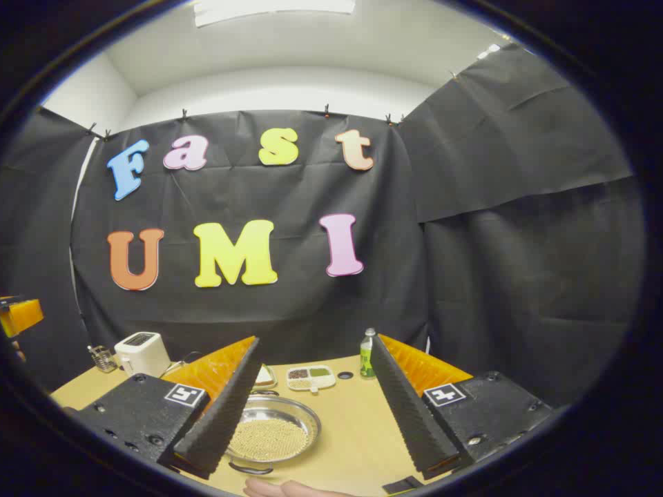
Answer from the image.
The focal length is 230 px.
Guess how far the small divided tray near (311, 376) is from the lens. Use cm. I'd estimate 63.6 cm.
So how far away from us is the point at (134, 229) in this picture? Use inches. Around 27.6 in.
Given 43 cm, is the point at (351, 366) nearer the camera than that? no
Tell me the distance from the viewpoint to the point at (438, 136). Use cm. Maybe 86.8 cm.
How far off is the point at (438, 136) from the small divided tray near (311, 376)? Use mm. It comes to 1284 mm.
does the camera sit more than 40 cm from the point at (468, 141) yes
